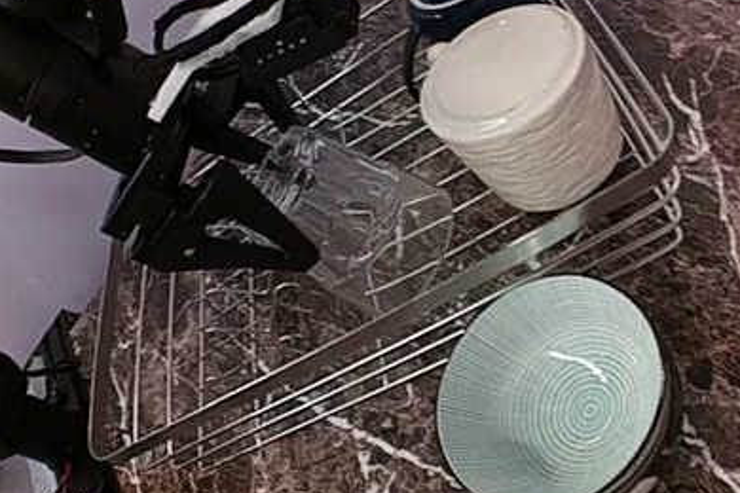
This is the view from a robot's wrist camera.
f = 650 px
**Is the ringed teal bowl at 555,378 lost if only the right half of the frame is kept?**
no

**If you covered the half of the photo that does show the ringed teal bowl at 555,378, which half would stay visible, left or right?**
left

